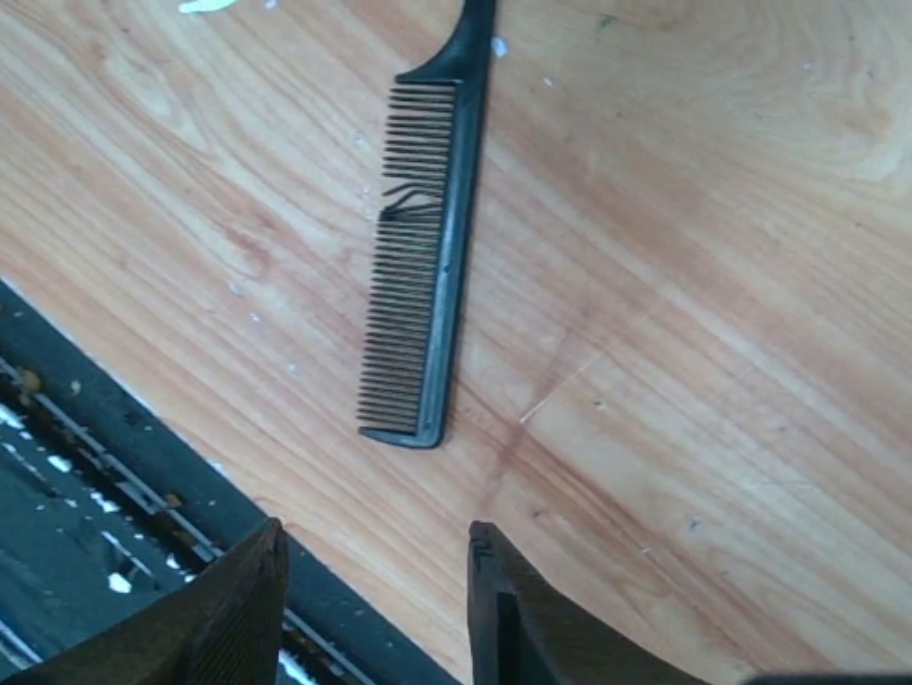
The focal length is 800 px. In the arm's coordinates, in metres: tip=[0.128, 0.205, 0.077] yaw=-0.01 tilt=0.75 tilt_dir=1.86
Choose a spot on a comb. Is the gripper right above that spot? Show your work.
Comb: pixel (438, 93)
Where the gripper would land: (459, 472)
Offset right in the image ≈ -0.005 m
Offset up in the image ≈ 0.096 m
Image right, in the arm's axes = (cos(yaw), sin(yaw)) = (cos(-0.01), sin(-0.01)) = (1.000, -0.010)
Image up, in the arm's axes = (-sin(yaw), cos(yaw)) = (0.010, 1.000)
Move = offset right · image right + offset up · image up = -0.005 · (1.000, -0.010) + 0.096 · (0.010, 1.000) = (-0.004, 0.096) m
New position = tip + move = (0.128, 0.205) + (-0.004, 0.096) = (0.124, 0.301) m
Length of the move = √((-0.004)² + 0.096²) = 0.096 m
Lined up (within 0.02 m)? 0.096 ≥ 0.02, so no
